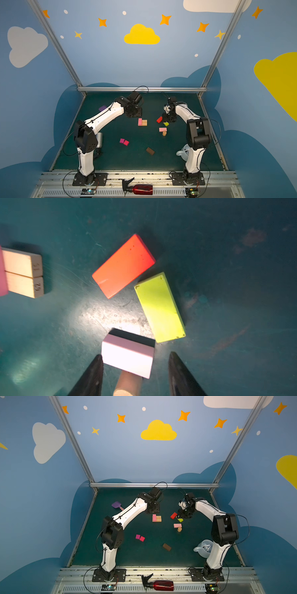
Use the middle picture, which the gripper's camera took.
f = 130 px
Query: need width of the red block at x=123, y=266
Report lengths in cm.
Result: 2.9 cm
Query: need width of the lime-green block at x=160, y=308
Report lengths in cm.
Result: 3.1 cm
Query: Distance from the loose pink block at x=127, y=356 to the red block at x=123, y=266? Report lengths in cm.
Result: 9.4 cm
Query: How far back from the lens is the loose pink block at x=127, y=356? Report lengths in cm.
Result: 14.5 cm
